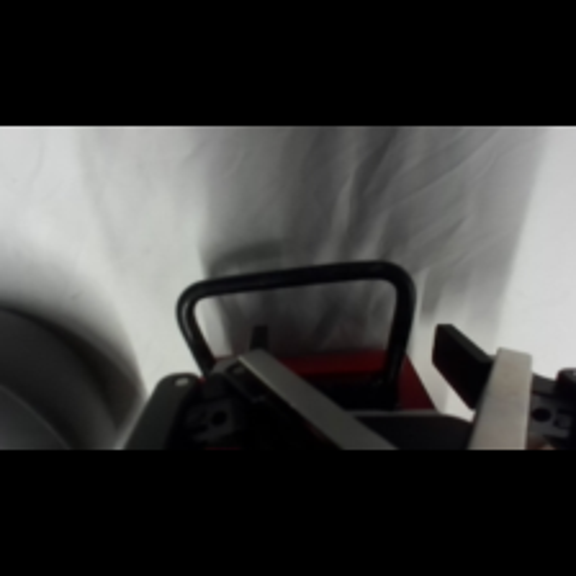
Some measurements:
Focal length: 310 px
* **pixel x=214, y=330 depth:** 18.0 centimetres
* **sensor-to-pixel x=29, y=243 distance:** 16.4 centimetres
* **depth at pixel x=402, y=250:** 15.9 centimetres
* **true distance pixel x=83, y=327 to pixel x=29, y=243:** 5.3 centimetres
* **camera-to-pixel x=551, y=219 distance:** 15.1 centimetres
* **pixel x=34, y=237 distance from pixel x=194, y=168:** 9.4 centimetres
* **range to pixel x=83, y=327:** 18.3 centimetres
